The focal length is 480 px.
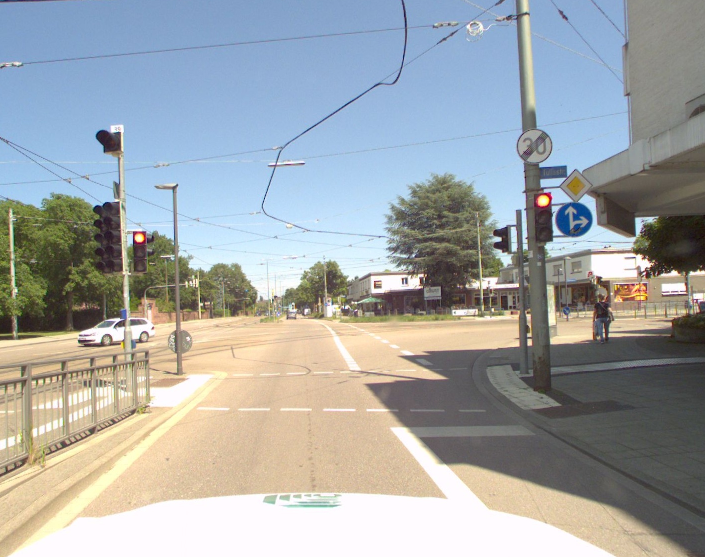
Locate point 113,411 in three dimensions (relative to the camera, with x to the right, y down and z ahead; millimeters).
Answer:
(-3216, 1765, 6051)

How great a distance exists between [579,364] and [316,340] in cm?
1446

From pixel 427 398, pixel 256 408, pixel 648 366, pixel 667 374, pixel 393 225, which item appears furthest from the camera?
pixel 393 225

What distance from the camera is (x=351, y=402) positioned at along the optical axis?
7.98 metres

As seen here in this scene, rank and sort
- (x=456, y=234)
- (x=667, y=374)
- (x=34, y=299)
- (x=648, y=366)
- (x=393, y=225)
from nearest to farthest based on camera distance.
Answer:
(x=667, y=374) → (x=648, y=366) → (x=34, y=299) → (x=456, y=234) → (x=393, y=225)

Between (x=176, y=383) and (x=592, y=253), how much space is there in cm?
5759

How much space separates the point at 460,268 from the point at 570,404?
56596mm

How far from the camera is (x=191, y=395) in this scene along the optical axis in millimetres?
8610

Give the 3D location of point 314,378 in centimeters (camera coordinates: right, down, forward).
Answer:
(-91, 224, 1071)

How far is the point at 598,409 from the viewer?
279 inches

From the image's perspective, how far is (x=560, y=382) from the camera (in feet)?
30.3

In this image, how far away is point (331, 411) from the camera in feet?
24.2

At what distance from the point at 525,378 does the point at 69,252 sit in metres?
49.7

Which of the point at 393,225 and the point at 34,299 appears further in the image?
the point at 393,225

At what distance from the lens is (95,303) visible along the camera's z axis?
180 feet

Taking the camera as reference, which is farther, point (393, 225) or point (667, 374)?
point (393, 225)

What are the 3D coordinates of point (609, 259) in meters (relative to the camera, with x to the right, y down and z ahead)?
(28.42, -1.87, 58.66)

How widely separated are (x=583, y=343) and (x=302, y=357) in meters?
9.04

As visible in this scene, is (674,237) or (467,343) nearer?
(674,237)

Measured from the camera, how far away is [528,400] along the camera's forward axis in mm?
8002

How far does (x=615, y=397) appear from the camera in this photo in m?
7.70

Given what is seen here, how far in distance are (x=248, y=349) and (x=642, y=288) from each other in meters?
41.9

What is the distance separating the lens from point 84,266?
45.7 metres
